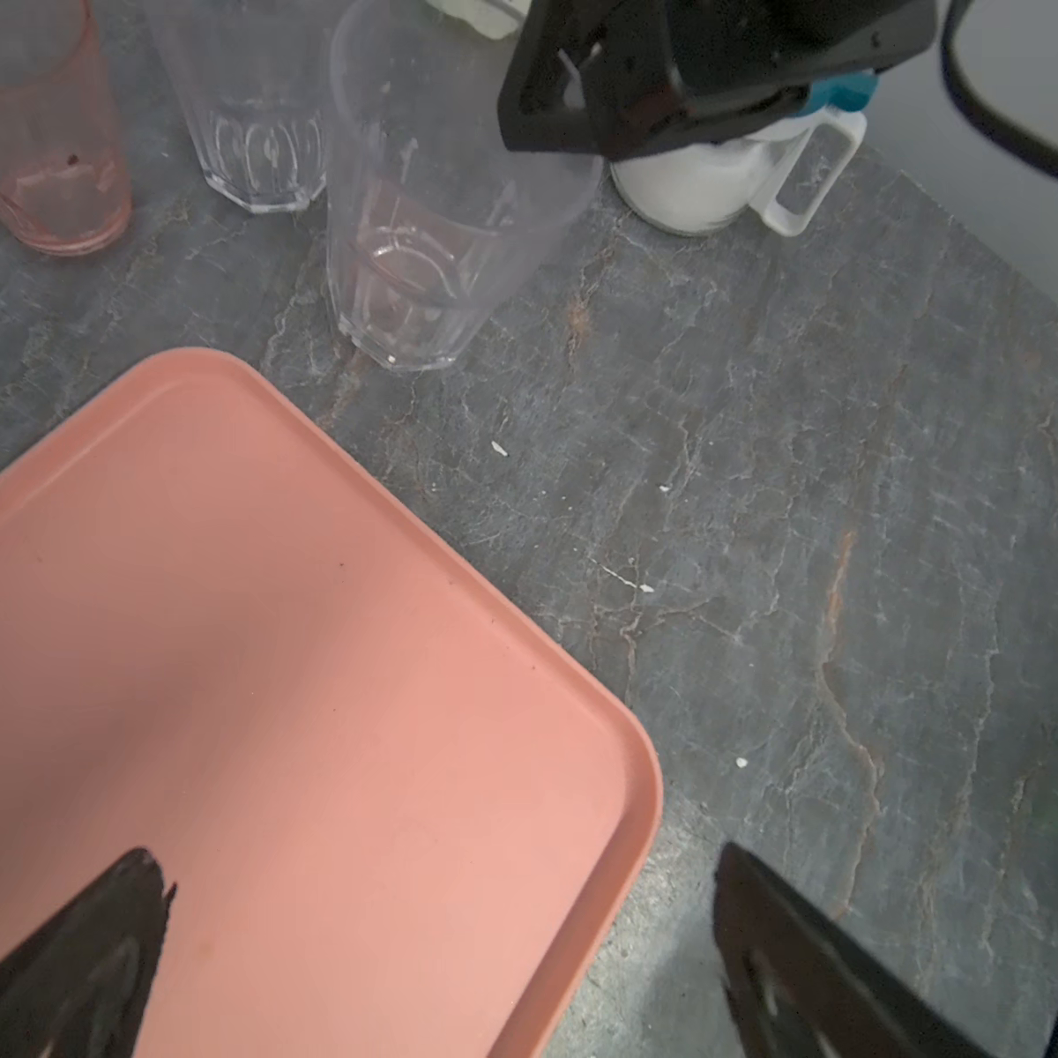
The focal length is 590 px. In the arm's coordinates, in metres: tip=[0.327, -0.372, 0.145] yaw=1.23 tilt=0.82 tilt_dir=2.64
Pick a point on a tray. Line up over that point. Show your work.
Tray: pixel (178, 651)
Going straight down, the gripper lands at: (372, 813)
Gap right in the image ≈ -0.075 m
Gap up in the image ≈ 0.054 m
Image right, in the arm's axes = (cos(yaw), sin(yaw)) = (cos(1.23), sin(1.23)) = (0.334, 0.942)
Image up, in the arm's axes = (-sin(yaw), cos(yaw)) = (-0.942, 0.334)
Move = gap right * image right + gap up * image up = -0.075 * (0.334, 0.942) + 0.054 * (-0.942, 0.334) = (-0.076, -0.053) m
New position = tip + move = (0.327, -0.372) + (-0.076, -0.053) = (0.251, -0.425) m
Distance to move = sqrt((-0.076)^2 + (-0.053)^2) = 0.093 m
Lined up before moving (within 0.02 m)? 0.093 >= 0.02, so no
